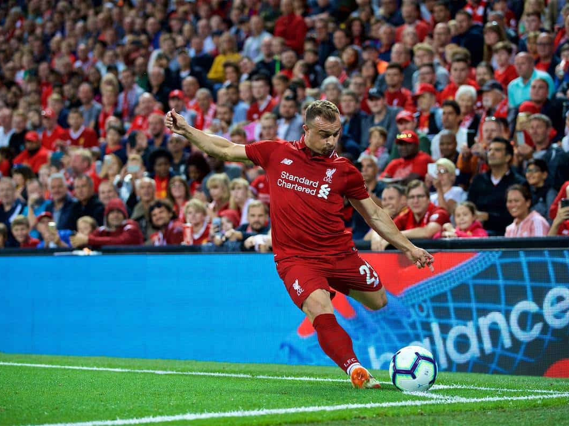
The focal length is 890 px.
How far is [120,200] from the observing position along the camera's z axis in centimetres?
1339

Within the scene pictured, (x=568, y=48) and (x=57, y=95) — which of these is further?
(x=57, y=95)

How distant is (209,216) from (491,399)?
288 inches

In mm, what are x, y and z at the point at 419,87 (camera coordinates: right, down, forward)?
(2116, -1978, 13985)

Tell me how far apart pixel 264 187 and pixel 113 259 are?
2643 mm

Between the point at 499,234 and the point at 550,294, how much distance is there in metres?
2.09

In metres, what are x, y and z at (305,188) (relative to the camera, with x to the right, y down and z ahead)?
(0.17, -0.20, 7.21)

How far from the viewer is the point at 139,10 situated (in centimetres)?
2243

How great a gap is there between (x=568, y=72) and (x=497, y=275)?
4845 millimetres

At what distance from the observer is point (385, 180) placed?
467 inches

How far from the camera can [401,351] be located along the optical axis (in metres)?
6.67

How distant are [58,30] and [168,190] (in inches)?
463

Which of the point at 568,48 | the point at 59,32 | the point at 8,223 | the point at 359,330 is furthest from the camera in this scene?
the point at 59,32

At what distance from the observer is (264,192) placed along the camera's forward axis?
13.4 meters

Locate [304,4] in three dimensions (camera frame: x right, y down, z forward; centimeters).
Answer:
(40, -428, 1828)

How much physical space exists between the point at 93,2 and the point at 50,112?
20.9 feet

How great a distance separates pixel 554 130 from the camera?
12114 millimetres

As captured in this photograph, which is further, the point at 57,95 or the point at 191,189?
the point at 57,95

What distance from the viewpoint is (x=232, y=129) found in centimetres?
1507

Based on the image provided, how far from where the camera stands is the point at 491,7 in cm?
1517

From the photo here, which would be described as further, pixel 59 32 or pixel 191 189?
pixel 59 32

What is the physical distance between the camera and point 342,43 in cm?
1645

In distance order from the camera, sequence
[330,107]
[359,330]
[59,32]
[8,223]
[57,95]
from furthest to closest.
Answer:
[59,32], [57,95], [8,223], [359,330], [330,107]
